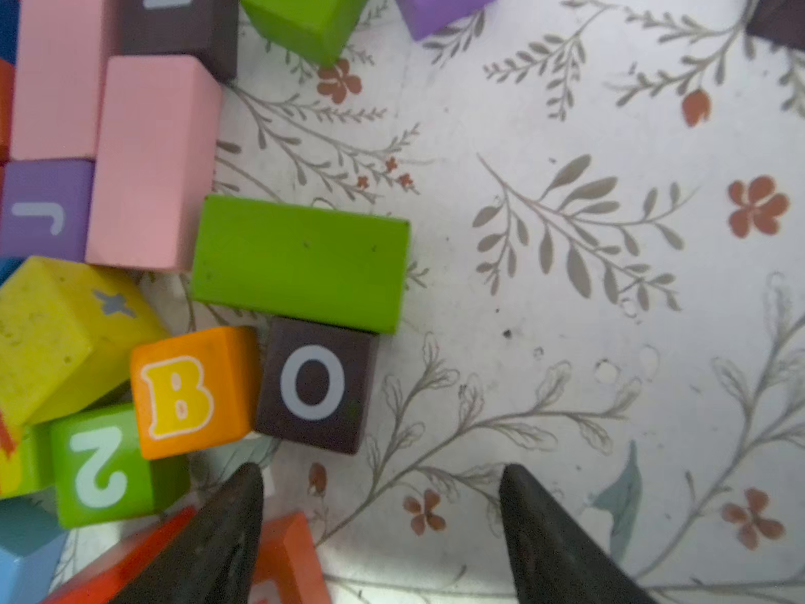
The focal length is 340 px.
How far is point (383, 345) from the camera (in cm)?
10.7
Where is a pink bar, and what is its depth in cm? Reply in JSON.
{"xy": [69, 30], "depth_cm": 10.8}
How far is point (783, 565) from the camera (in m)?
0.092
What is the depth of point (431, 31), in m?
0.110
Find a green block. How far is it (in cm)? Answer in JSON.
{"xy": [305, 263], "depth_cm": 9.5}
